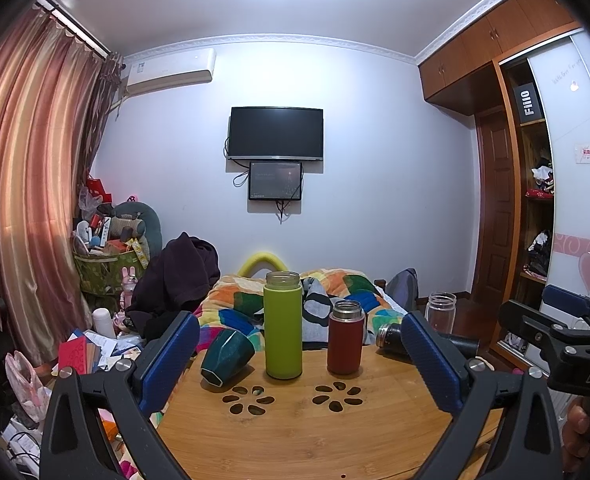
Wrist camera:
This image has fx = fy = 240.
Of the point at (197, 379) and the point at (291, 187), nearest the camera position is the point at (197, 379).
The estimated depth of the point at (419, 150) from the camera is 192 cm.
Comparing how far the point at (161, 344) and the point at (458, 71) are from the camera, the farther is the point at (458, 71).
The point at (295, 96) is at a depth of 176 cm.
A straight line from the point at (295, 96) to the point at (161, 344) would be 208 cm long.
In this image, the depth of the point at (160, 429) is roughly 20 cm.
